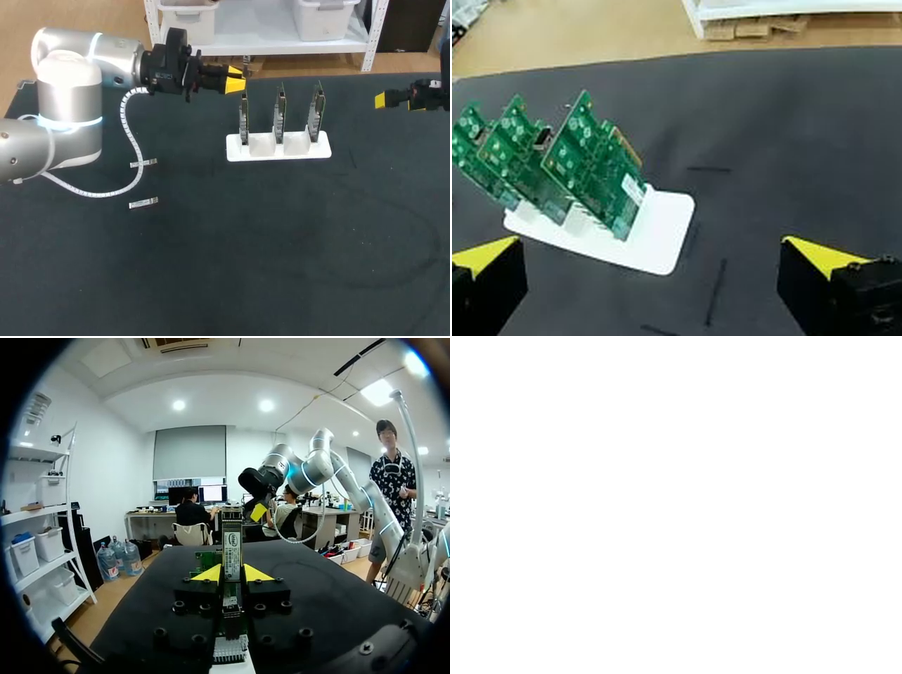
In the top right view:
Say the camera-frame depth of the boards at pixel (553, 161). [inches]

8.4 in or so.

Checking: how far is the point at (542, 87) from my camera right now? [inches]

21.7 in or so.

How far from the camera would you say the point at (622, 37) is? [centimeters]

That's 203.9 cm.

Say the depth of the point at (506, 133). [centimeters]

Looks like 26.1 cm.

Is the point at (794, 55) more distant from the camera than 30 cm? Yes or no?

yes

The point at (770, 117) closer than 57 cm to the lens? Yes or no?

yes

